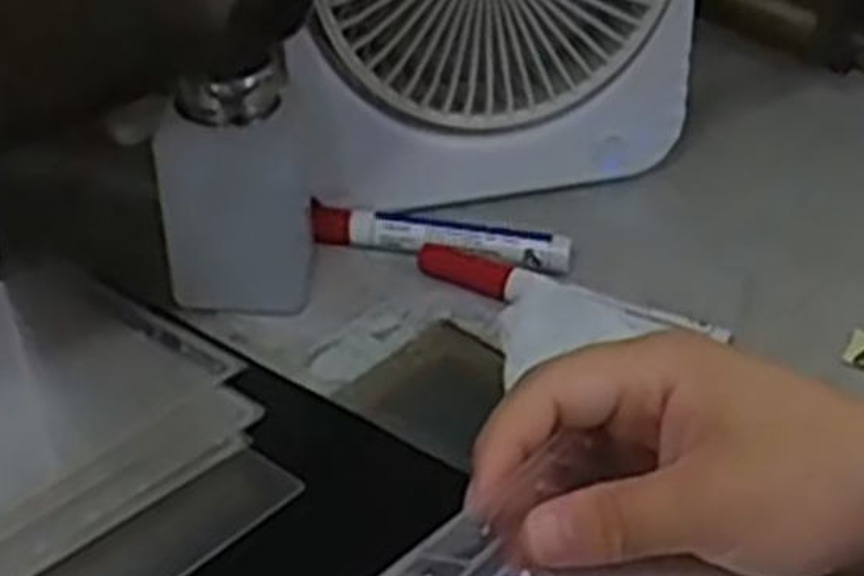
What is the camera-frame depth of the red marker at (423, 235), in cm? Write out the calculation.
Edge pixels: (312, 220), (571, 257)
Actual size parallel to the image plane ≈ 11.6 cm
Apparent size = √((571 - 312)² + (257 - 220)²) = 262 px
Focal length ≈ 1260 px
Depth = focal length × actual size / apparent size = 1260 × 11.6 / 262 = 55.8 cm
